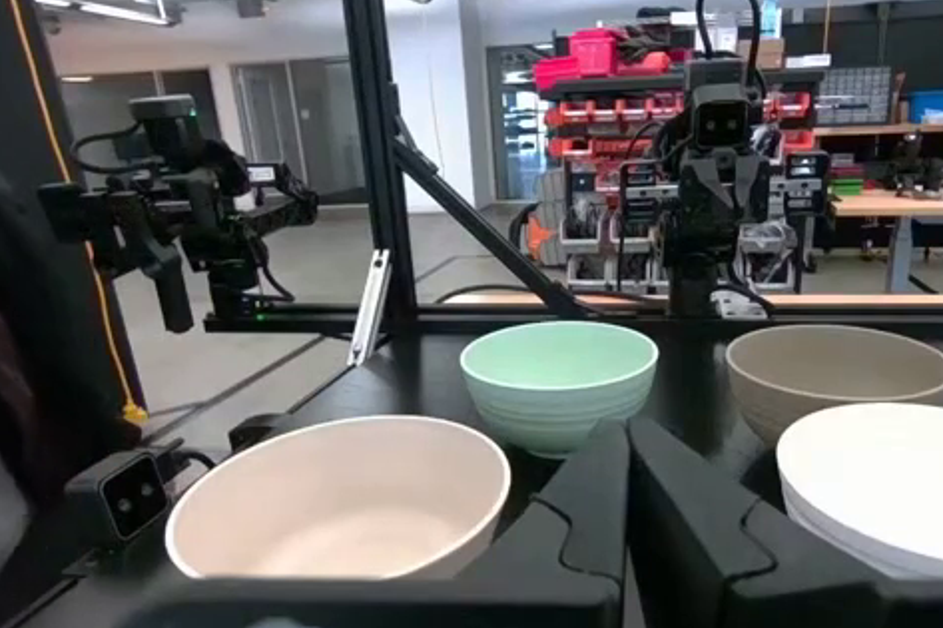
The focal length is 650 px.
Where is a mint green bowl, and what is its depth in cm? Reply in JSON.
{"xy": [545, 393], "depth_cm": 43.4}
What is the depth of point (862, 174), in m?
2.62
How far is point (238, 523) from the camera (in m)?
0.35
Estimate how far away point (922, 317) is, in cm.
74.7
